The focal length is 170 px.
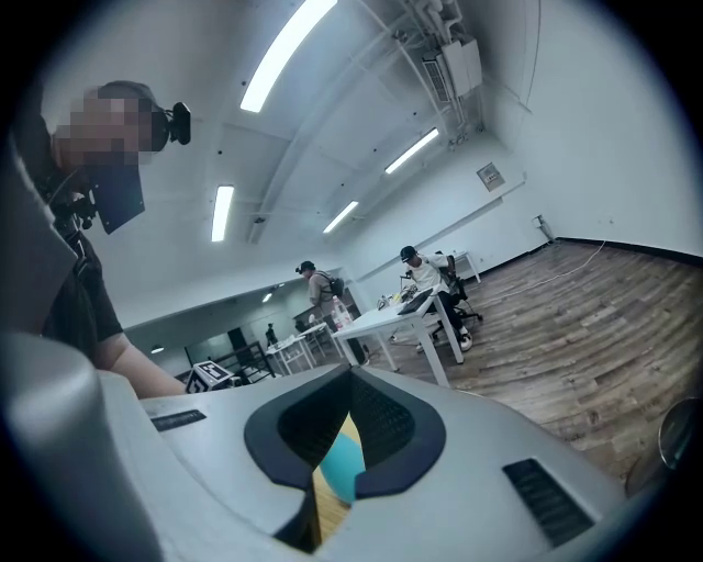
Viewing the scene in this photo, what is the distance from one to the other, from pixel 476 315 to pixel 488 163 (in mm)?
3947

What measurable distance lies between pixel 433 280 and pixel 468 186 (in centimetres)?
341.9

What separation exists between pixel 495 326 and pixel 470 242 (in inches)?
121.85

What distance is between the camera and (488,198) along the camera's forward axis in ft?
10.460

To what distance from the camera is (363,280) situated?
6.319 metres

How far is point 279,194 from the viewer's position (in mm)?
3109

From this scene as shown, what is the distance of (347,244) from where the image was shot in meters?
6.273

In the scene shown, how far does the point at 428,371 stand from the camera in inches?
60.55

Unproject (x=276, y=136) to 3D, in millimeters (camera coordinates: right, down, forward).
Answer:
(-1251, -2401, 2121)

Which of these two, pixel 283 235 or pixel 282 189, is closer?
pixel 282 189

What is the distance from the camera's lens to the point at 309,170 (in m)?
3.069

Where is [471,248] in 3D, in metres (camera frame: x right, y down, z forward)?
(3.206, -0.827, 3.794)

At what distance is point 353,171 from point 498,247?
13.509ft

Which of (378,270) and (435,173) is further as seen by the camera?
(378,270)

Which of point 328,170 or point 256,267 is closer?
point 328,170

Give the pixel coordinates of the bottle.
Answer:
[346, 467]

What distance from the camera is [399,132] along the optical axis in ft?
9.126

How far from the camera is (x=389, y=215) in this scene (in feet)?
16.320
